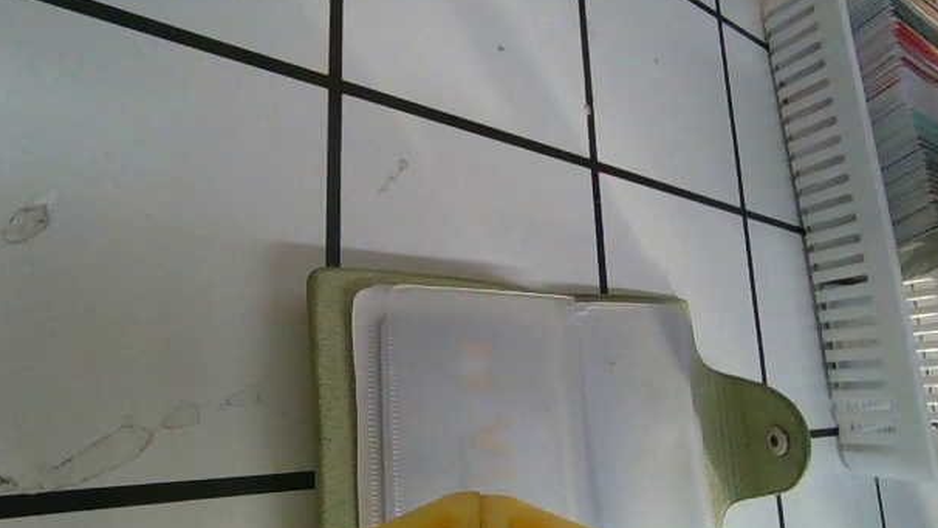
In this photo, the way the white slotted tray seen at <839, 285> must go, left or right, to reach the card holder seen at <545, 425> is left.
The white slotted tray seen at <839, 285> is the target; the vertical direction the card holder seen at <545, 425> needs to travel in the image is up.
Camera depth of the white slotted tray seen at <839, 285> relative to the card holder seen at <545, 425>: farther.
